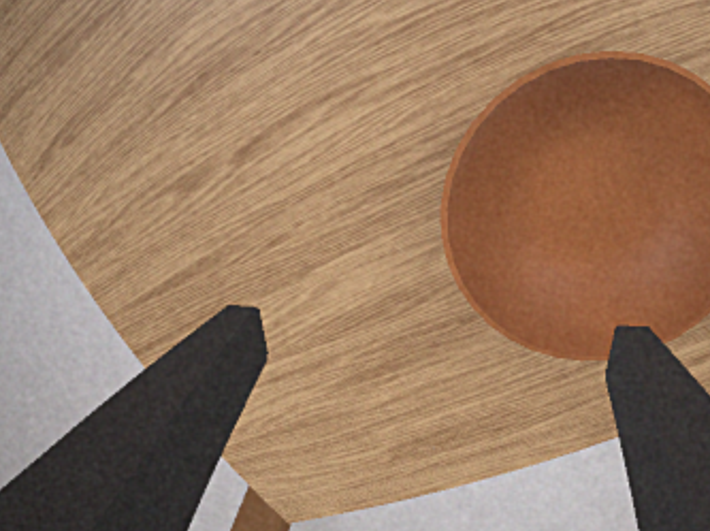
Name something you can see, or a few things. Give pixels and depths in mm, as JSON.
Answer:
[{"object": "bowl", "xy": [600, 203], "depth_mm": 249}]

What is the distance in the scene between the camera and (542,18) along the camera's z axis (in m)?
0.219

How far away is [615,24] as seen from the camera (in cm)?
21.1

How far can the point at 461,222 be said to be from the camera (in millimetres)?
242

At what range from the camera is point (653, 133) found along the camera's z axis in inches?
8.77

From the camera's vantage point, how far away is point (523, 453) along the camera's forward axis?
345 mm

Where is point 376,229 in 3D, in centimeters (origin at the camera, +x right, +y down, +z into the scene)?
(1.2, -2.0, 28.9)

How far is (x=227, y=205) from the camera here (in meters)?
0.304

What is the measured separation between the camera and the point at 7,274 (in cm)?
152.9

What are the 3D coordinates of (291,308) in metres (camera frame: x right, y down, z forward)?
(-0.040, 0.026, 0.327)

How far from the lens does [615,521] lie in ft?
4.794
